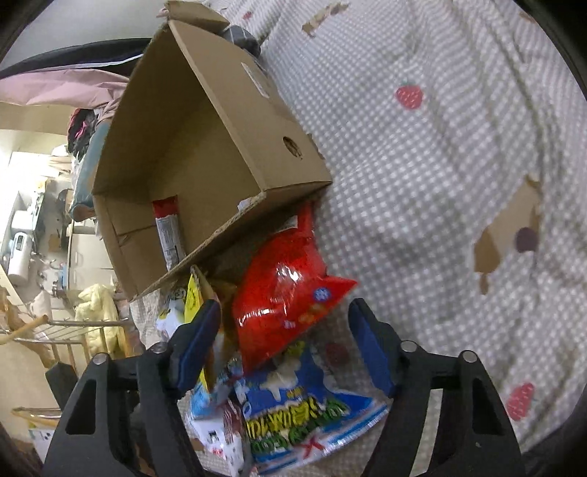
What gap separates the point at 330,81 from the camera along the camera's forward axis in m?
0.165

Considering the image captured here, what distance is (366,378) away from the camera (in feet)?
0.440

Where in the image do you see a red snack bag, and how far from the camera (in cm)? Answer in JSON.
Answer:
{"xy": [286, 293], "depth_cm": 11.3}

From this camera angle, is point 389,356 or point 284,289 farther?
point 284,289

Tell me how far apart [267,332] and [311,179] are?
9.3cm

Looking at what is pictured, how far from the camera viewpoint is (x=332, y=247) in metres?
0.158

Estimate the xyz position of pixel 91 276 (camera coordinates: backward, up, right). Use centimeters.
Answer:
(-177.8, -35.3, -211.0)

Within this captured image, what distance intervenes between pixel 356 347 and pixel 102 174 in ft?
1.182

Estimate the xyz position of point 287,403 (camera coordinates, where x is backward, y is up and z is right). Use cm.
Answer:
(-11.3, -9.7, 0.2)

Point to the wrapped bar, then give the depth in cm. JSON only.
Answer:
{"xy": [168, 231], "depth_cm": 26.7}

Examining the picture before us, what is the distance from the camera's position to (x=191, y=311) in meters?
0.144

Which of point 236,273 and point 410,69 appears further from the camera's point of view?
point 236,273

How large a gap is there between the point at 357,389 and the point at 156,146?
35.8 cm

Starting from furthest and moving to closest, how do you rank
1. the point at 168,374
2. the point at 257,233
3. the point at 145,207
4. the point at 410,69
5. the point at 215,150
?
the point at 145,207, the point at 215,150, the point at 257,233, the point at 410,69, the point at 168,374

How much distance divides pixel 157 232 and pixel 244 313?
27.4cm

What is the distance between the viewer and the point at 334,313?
0.515 feet

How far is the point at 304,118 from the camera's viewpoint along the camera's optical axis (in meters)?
0.184

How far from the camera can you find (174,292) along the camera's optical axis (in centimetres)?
22.4

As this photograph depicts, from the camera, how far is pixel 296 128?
16.4 cm
